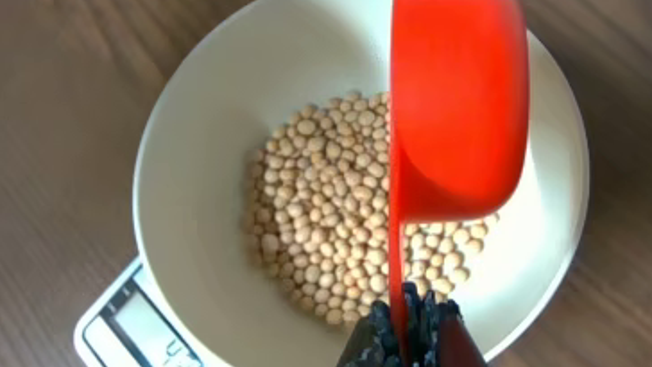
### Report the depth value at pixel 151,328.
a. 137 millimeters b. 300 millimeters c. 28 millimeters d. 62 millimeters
b.

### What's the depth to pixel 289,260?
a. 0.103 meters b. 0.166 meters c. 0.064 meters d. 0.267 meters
d.

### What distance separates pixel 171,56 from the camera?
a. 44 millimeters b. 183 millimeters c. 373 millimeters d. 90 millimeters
c.

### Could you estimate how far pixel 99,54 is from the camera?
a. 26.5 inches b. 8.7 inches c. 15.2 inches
c.

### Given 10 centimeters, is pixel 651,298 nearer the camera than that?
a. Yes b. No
b.

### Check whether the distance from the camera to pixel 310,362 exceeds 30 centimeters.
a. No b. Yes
a.

